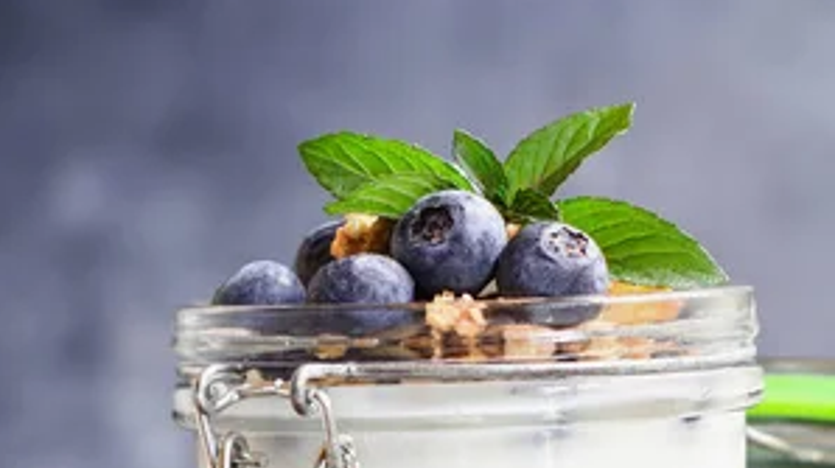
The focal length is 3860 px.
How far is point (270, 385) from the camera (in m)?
0.61
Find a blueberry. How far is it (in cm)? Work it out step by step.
Location: (449, 242)
Edge pixels: (407, 267), (497, 214)
Span in the image = √((497 − 407)² + (267 − 214)²) = 104 px
True span ≈ 1.7 cm
Distance = focal length × true span / span in the image = 3860 × 1.7 / 104 = 63.1 cm
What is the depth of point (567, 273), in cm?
61.1
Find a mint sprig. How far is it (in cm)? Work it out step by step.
Location: (519, 191)
Edge pixels: (301, 147), (721, 270)
Span in the image = √((721 − 301)² + (270 − 147)²) = 438 px
True span ≈ 7.2 cm
Distance = focal length × true span / span in the image = 3860 × 7.2 / 438 = 63.5 cm
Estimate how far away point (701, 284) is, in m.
0.64
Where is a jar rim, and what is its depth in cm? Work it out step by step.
Location: (477, 334)
Edge pixels: (175, 340), (752, 329)
Span in the image = √((752 − 175)² + (340 − 329)²) = 577 px
True span ≈ 9.2 cm
Distance = focal length × true span / span in the image = 3860 × 9.2 / 577 = 61.5 cm
